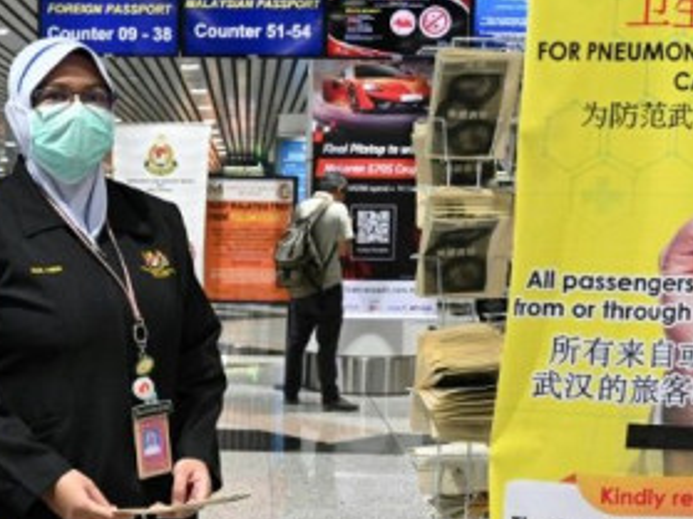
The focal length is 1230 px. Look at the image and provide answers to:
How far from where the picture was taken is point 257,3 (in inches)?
362

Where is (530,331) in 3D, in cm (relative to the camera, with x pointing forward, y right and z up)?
(206, 29, -12)

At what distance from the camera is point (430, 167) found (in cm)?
268

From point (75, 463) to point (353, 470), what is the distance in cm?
503

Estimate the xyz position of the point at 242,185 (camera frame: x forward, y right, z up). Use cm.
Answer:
(1153, -98, 69)

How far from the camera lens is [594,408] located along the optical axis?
6.80 ft

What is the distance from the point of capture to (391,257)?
10268mm

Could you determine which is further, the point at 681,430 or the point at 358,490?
the point at 358,490

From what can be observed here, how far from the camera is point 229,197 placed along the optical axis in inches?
451

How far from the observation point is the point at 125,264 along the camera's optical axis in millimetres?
2297

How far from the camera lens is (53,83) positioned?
231 centimetres

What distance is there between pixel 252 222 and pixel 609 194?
9.45 meters

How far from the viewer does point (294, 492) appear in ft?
21.0

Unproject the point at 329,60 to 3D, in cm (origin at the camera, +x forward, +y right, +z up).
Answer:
(973, -15, 152)

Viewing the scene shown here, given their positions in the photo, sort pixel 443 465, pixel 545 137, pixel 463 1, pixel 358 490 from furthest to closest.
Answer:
pixel 463 1 > pixel 358 490 > pixel 443 465 > pixel 545 137

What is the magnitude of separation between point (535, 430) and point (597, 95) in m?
0.55

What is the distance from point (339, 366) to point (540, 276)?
8.51 metres

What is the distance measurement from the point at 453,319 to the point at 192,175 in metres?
5.27

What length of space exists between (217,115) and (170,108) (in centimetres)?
117

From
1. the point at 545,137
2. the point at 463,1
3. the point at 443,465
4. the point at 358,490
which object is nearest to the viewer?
the point at 545,137

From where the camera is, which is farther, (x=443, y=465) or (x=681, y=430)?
(x=443, y=465)

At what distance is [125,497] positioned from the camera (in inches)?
85.9
